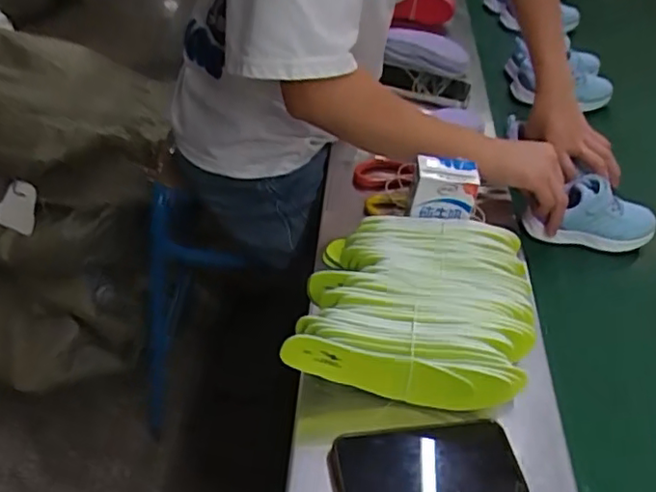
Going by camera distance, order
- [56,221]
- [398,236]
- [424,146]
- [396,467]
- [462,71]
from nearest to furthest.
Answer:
[396,467] → [398,236] → [424,146] → [462,71] → [56,221]

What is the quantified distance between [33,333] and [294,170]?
0.83m

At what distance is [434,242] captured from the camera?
631 millimetres

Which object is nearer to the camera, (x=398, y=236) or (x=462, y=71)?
(x=398, y=236)

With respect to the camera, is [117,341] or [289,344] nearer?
[289,344]

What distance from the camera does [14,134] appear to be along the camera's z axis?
1216 mm

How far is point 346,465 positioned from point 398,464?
0.140 ft

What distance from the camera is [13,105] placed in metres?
1.29

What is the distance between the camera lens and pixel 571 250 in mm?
807

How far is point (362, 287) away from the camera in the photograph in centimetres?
56.9

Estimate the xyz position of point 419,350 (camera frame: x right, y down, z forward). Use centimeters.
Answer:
(7.7, 8.8, 52.5)

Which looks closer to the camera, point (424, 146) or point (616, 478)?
point (616, 478)

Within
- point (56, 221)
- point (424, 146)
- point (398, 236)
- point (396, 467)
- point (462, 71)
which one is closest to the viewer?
point (396, 467)

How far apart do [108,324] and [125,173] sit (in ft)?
1.05

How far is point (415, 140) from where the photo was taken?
28.73 inches

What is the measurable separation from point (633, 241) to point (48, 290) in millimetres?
1025

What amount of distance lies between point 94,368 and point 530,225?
0.97 meters

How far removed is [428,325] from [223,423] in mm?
902

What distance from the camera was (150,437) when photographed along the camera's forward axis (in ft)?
4.36

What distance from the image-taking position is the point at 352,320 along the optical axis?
1.762 ft

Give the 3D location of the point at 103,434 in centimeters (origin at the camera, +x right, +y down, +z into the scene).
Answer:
(-47.4, 39.9, 131.9)

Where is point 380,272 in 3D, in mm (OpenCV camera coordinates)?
(50, 25, 589)

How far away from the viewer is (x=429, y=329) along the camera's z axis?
21.10 inches
